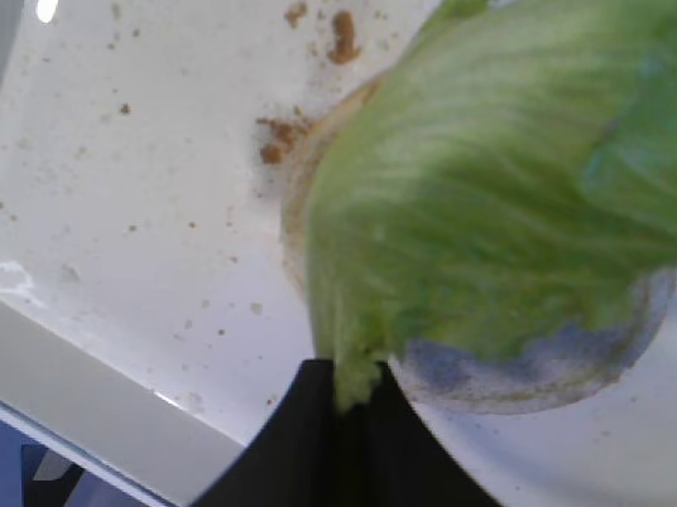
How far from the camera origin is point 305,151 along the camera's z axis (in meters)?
0.147

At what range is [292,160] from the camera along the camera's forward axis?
6.06 inches

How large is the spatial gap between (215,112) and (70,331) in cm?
8.7

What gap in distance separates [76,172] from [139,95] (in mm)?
30

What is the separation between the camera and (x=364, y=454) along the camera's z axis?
0.102 meters

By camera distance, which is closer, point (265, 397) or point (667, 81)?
point (667, 81)

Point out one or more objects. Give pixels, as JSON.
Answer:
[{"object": "lettuce", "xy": [508, 194]}]

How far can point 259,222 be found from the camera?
165 mm

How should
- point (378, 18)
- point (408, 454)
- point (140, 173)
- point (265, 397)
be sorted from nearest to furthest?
1. point (408, 454)
2. point (378, 18)
3. point (140, 173)
4. point (265, 397)

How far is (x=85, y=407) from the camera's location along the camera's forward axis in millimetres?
185

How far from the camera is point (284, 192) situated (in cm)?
15.1

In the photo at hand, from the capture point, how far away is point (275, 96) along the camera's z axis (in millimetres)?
151

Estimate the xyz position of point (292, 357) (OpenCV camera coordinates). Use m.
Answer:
(-0.013, 0.030, 0.180)

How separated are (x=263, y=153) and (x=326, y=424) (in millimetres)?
81

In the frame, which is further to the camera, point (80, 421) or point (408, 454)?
point (80, 421)

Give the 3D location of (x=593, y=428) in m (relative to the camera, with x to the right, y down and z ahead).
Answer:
(0.069, 0.047, 0.169)

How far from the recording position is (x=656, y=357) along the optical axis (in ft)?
0.515

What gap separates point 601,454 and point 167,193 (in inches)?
5.45
